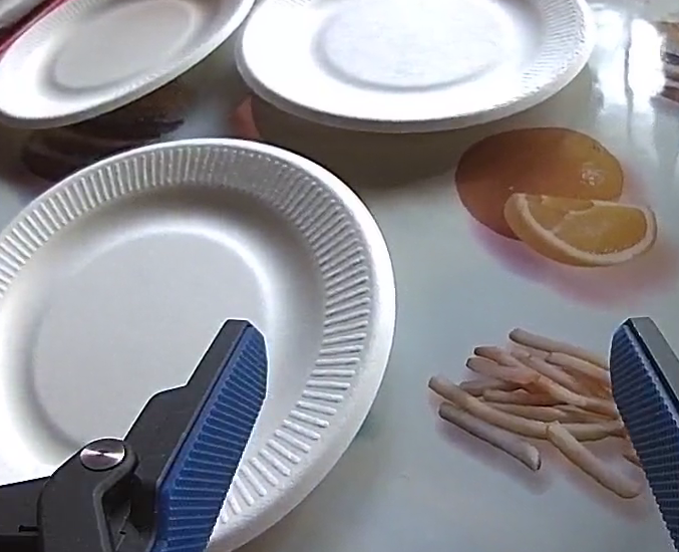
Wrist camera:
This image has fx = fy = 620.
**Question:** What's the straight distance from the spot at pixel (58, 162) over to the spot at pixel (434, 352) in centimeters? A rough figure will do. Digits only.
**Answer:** 21

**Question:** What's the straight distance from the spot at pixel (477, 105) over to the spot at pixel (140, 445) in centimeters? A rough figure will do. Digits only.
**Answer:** 20

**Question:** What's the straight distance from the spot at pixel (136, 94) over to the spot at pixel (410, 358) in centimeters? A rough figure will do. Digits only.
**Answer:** 18

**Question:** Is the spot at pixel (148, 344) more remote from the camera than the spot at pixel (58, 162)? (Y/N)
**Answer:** N

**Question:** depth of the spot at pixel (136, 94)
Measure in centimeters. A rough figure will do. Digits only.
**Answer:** 27

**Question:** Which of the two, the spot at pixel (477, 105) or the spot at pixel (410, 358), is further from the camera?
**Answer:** spot at pixel (477, 105)

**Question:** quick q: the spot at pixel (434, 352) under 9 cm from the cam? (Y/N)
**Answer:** N

